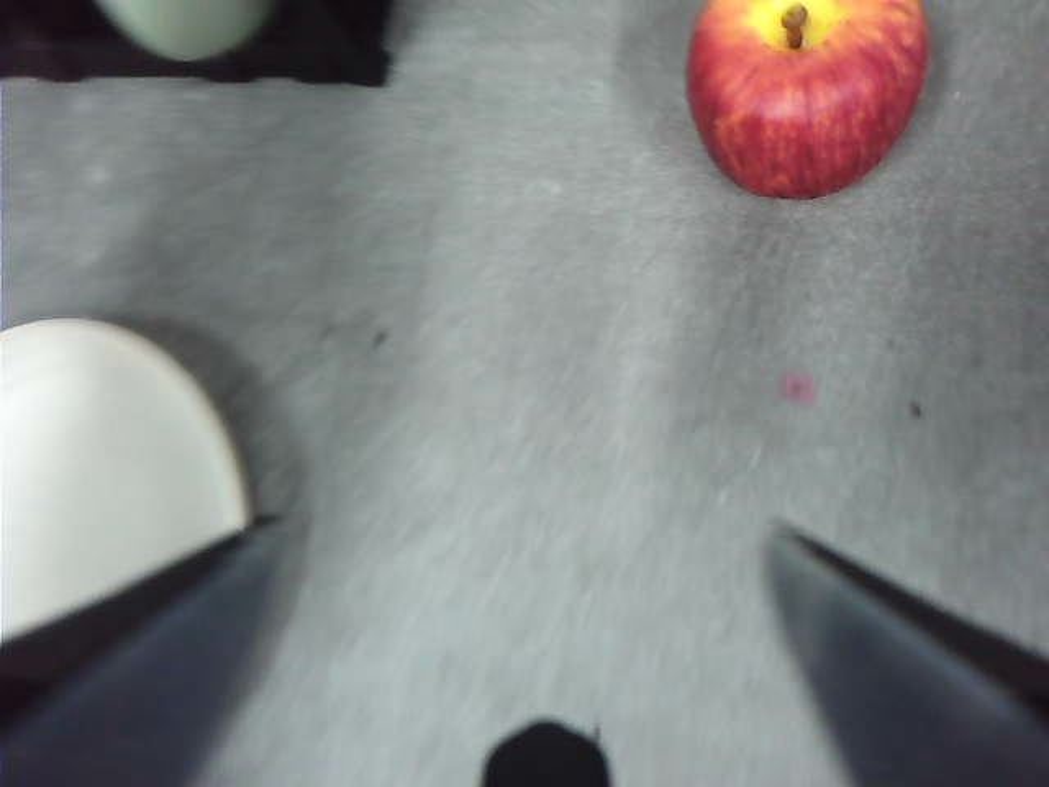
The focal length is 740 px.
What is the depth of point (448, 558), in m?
0.274
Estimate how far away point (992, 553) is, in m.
0.233
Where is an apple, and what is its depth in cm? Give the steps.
Location: (803, 89)
Edge pixels: (689, 99), (917, 99)
Size in pixels = 917 - 689 = 228 px
True size: about 7.0 cm
Distance from the camera = focal length * true size / size in pixels = 740 * 7.0 / 228 = 22.7 cm
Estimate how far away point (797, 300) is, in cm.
26.3
